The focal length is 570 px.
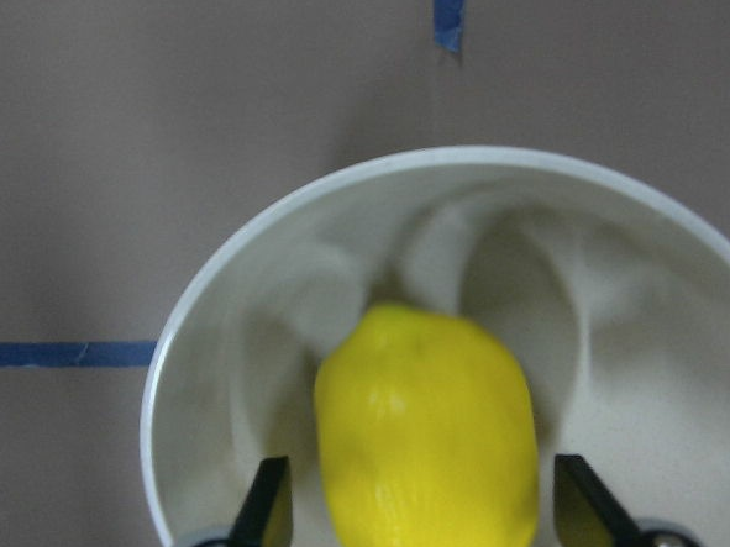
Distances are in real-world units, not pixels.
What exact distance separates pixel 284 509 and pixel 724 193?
0.16 m

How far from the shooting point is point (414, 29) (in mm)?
172

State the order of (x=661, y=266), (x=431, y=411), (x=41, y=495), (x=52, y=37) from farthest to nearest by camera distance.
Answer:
1. (x=41, y=495)
2. (x=52, y=37)
3. (x=661, y=266)
4. (x=431, y=411)

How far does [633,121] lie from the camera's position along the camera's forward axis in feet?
0.56

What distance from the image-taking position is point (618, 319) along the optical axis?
0.592 feet

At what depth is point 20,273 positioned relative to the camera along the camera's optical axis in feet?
0.70

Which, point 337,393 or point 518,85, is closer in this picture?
point 337,393

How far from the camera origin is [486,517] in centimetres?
13.8

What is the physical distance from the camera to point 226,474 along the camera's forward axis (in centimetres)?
16.1

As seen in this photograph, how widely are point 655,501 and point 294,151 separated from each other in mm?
161

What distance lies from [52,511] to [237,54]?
19.8 centimetres

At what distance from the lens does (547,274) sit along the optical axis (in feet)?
0.60

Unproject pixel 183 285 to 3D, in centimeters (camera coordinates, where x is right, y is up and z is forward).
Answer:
(-6.4, -0.4, 20.5)

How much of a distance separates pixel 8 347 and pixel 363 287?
0.462 ft

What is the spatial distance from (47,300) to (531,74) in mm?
186

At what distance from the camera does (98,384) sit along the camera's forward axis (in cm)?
22.0

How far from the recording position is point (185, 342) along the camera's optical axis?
5.26 inches

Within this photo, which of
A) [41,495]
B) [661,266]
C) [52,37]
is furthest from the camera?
[41,495]

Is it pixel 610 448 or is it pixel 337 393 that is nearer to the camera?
pixel 337 393

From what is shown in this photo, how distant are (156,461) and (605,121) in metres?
0.16

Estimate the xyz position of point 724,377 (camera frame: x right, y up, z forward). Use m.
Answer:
(0.095, -0.028, 0.150)

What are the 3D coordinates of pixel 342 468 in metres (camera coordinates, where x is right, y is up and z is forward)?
(-0.005, -0.048, 0.142)

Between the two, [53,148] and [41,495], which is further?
[41,495]
